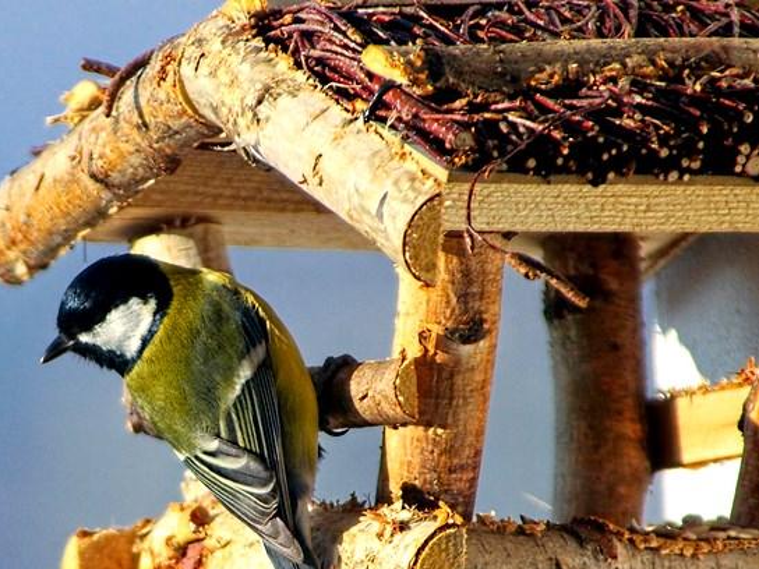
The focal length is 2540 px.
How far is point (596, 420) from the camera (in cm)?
72.4
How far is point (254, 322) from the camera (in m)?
0.671
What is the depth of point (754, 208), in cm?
55.2
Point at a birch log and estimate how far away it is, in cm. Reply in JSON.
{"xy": [599, 380], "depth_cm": 72.4}
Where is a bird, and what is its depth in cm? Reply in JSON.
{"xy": [222, 421], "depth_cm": 66.3}
